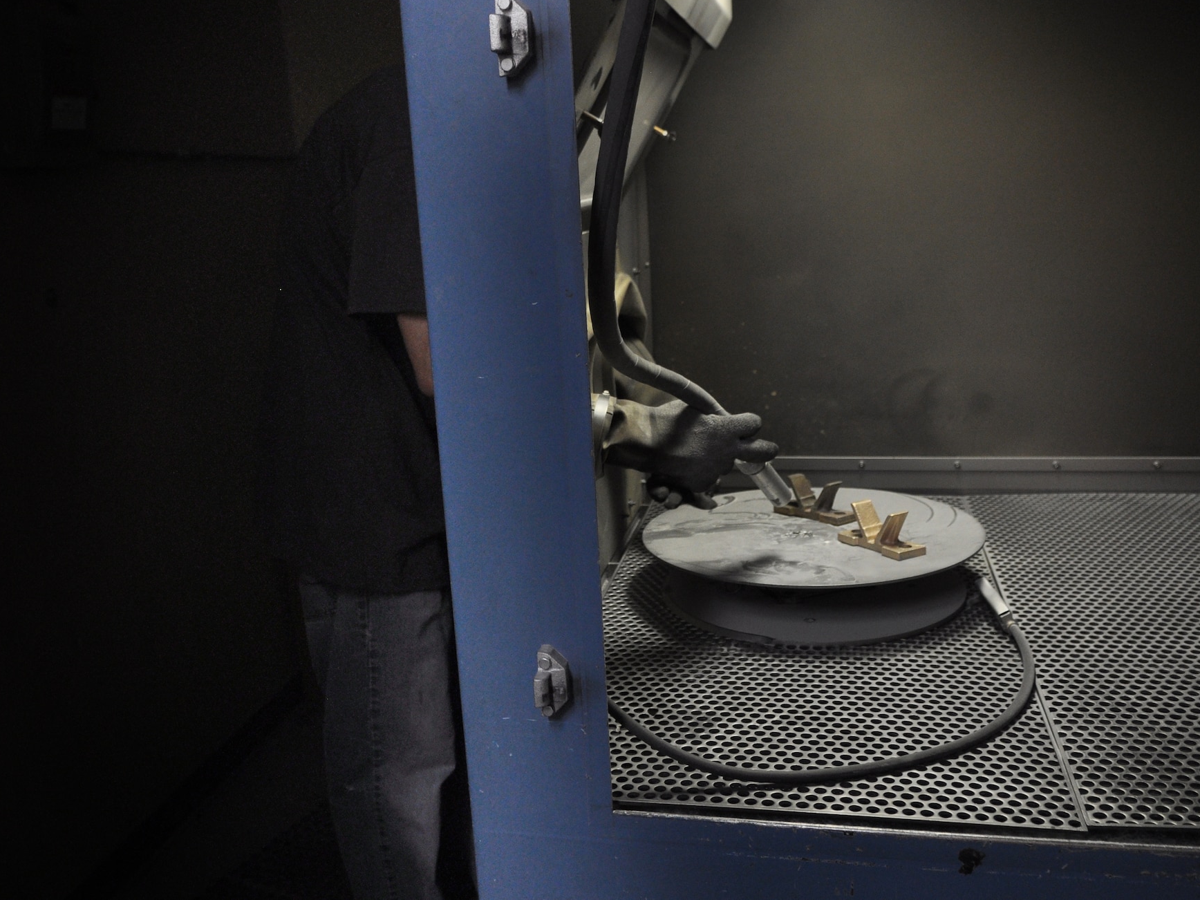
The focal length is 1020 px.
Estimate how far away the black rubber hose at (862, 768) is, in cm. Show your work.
Opposite edges: (629, 731), (1032, 653)
True size ≈ 36.0 cm
Apparent size = √((1032 − 629)² + (731 − 653)²) = 410 px
Distance from the camera = focal length × true size ÷ apparent size = 1020 × 36.0 ÷ 410 = 89.6 cm
